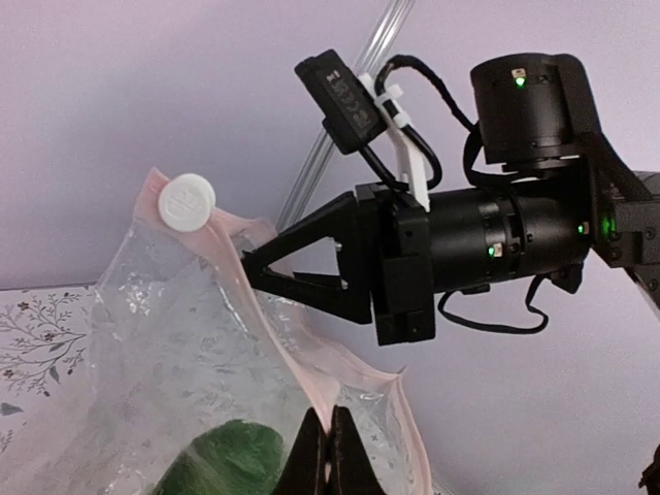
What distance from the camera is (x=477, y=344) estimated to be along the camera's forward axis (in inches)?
20.29

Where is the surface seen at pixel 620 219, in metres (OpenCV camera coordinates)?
(0.146, -0.012, 0.133)

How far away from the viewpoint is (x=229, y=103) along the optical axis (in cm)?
51.2

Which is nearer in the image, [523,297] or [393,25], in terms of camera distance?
[523,297]

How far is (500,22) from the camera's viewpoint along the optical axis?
45.7 centimetres

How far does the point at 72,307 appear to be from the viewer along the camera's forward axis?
0.46 metres

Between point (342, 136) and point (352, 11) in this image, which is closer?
point (342, 136)

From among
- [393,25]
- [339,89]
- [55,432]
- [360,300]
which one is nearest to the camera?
[339,89]

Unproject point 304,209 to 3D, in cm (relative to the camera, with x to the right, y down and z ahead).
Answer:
(-4.7, -7.1, 75.1)

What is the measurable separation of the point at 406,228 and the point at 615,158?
0.418 ft

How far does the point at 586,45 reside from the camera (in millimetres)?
372

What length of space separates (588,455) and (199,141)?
2.642 feet

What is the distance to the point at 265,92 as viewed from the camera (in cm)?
54.0

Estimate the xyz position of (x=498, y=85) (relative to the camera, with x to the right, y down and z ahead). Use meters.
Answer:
(0.094, -0.086, 0.164)

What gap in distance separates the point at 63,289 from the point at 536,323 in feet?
2.48

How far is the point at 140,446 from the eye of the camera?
0.34m

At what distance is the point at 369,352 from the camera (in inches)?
25.69

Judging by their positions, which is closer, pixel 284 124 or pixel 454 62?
pixel 454 62

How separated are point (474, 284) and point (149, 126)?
47.2cm

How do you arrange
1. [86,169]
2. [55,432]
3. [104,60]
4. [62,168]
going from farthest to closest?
[86,169]
[62,168]
[104,60]
[55,432]

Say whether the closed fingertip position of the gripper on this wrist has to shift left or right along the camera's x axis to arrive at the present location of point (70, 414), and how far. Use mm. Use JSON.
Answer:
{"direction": "left", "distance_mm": 325}

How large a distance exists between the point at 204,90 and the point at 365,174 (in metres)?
0.33

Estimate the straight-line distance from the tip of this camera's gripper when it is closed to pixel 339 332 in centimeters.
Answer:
61.9

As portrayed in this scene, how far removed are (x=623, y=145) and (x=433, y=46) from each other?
0.36m

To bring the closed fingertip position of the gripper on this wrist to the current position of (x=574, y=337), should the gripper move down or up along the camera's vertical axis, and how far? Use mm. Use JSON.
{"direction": "down", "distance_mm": 87}

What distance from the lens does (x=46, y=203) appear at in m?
0.40

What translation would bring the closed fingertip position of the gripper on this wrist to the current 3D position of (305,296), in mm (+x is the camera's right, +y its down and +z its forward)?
(-12, -22, 102)
